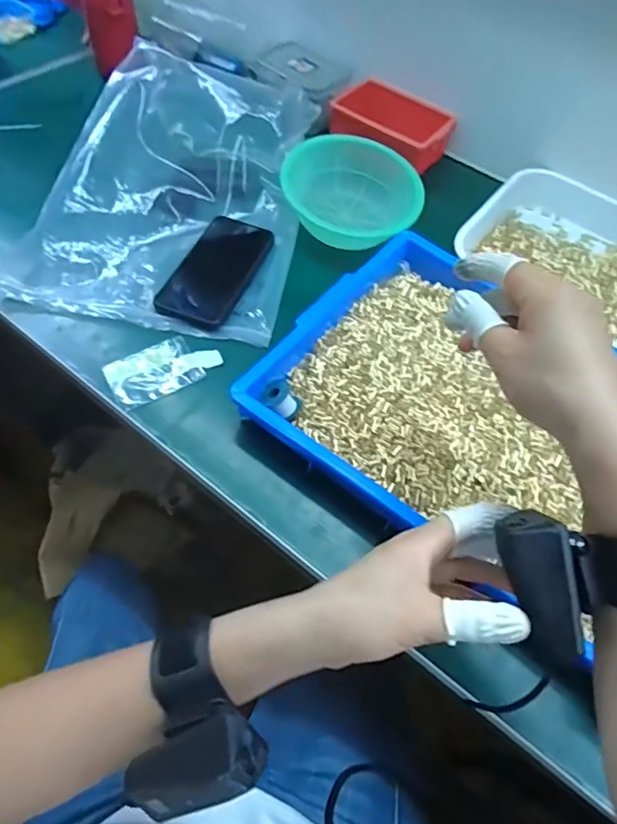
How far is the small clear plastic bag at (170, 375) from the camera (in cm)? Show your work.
Endpoints: (112, 393), (216, 349)
Real size ≈ 10.8 cm
Size in pixels = √((216 - 112)² + (393 - 349)²) = 113 px
Focal length ≈ 500 px
Distance from the camera = focal length · real size / size in pixels = 500 · 10.8 / 113 = 47.8 cm
